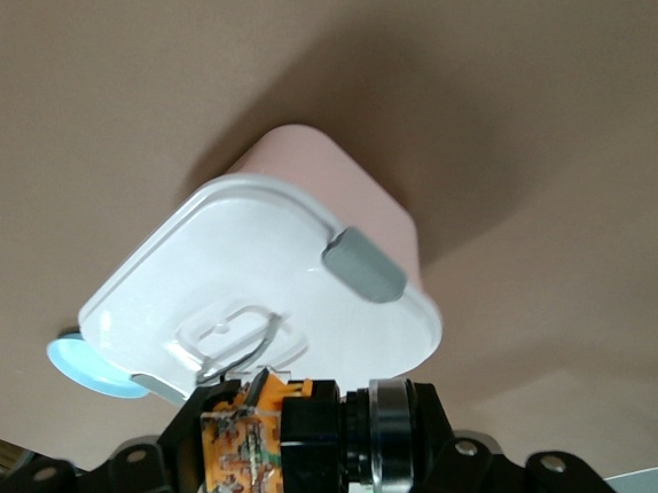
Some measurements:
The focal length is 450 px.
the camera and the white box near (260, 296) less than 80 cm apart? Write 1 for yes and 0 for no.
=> 1
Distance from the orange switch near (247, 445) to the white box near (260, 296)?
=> 23 cm
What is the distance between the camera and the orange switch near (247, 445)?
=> 13 cm
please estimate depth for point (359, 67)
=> 37 cm
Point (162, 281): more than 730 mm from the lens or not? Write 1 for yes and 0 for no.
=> 0
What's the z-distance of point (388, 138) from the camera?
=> 41 cm
